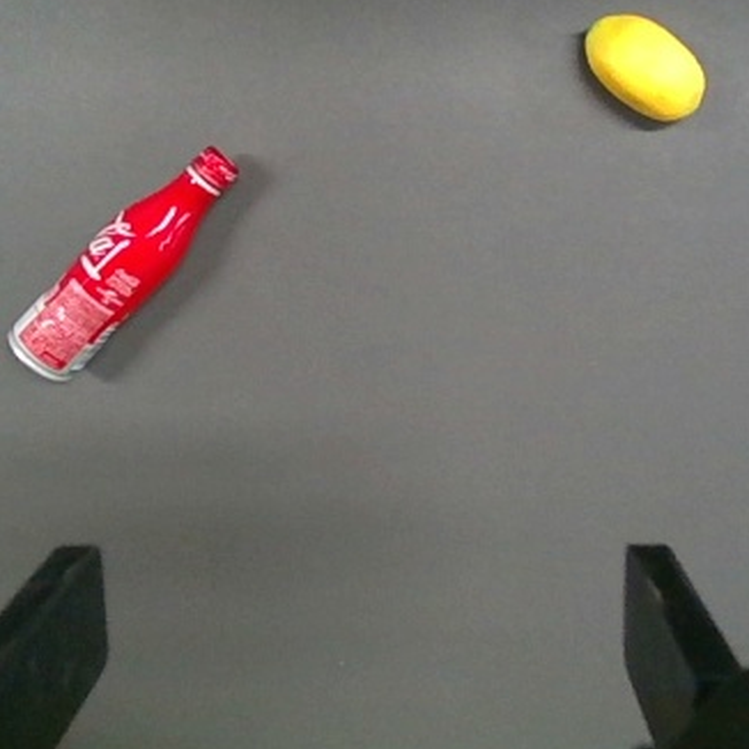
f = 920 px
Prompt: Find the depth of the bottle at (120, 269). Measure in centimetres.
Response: 54.1 centimetres.

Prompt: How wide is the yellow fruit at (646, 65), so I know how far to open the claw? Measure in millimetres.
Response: 48 millimetres.

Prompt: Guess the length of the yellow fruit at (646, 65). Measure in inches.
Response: 3.2 inches.

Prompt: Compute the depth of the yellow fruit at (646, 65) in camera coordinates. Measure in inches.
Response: 21.0 inches.

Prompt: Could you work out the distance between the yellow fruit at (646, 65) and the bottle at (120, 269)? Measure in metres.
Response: 0.333 metres.

